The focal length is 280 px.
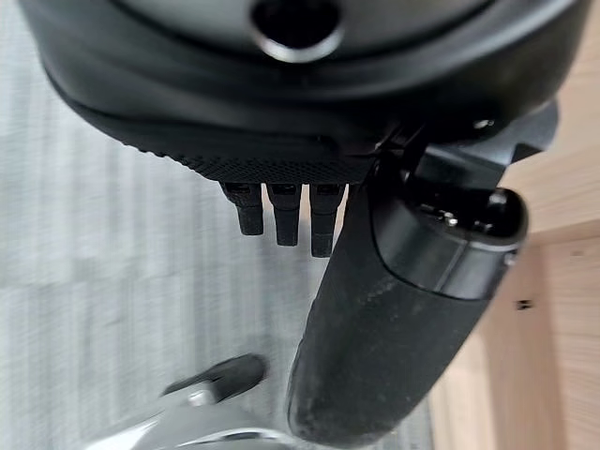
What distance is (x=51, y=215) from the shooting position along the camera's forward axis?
522mm

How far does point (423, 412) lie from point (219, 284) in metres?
0.56

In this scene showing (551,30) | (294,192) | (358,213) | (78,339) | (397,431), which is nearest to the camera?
(551,30)

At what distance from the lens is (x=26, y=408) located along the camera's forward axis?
471mm

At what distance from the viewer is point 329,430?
3.36 inches

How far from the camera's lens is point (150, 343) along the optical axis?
21.10 inches

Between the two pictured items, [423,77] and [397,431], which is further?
[397,431]

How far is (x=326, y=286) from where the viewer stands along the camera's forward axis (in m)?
0.08

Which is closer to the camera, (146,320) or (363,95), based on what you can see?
(363,95)

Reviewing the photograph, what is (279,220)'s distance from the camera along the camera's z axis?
0.555ft

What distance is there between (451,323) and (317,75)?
0.179 ft

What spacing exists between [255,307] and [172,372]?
0.623 feet

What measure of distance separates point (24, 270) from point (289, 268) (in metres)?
0.47

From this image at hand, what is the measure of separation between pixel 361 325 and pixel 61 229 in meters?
0.66

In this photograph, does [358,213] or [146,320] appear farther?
[146,320]

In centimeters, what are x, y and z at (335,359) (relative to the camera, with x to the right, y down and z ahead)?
(0.6, 3.2, 7.3)

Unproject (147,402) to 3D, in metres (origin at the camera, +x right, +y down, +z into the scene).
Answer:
(-0.303, 0.306, 0.523)

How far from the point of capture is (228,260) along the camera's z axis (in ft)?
1.94

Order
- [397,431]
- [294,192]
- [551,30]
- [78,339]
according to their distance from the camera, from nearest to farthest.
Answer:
[551,30] < [294,192] < [78,339] < [397,431]

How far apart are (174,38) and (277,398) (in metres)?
0.65

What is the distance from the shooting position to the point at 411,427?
2.191 feet

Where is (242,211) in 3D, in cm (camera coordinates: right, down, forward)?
(-3.8, -1.3, 15.2)

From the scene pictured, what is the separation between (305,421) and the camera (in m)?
0.09
